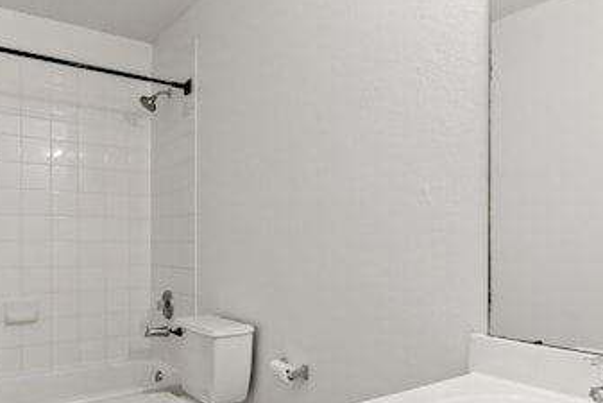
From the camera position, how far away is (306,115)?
77.4 inches

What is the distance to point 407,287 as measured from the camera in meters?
1.49

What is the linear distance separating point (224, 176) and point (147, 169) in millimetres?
1102

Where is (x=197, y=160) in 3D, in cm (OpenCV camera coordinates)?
(-53, -20, 276)

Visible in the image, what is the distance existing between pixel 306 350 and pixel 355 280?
0.38 m

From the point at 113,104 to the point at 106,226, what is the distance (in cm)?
75

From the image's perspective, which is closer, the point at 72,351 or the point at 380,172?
the point at 380,172

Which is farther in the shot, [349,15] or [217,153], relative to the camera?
[217,153]

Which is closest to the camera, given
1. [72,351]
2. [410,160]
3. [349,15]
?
[410,160]

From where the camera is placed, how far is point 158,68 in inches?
132

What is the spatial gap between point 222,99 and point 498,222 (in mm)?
1640

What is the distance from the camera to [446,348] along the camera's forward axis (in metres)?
1.36

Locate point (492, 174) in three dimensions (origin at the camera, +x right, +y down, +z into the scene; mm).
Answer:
(485, -65, 1287)

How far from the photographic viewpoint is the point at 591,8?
1.16m

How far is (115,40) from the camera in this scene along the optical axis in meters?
3.36

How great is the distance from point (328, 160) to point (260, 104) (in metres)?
0.56

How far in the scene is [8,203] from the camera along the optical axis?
2963 millimetres

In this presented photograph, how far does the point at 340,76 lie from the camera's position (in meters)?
1.82

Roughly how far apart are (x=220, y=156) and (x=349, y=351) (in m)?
1.24

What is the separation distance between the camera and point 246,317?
2.24 m

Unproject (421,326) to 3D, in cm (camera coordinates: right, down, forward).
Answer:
(35, 36, 143)

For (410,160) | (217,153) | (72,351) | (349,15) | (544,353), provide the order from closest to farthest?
1. (544,353)
2. (410,160)
3. (349,15)
4. (217,153)
5. (72,351)

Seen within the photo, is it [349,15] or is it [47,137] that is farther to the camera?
[47,137]
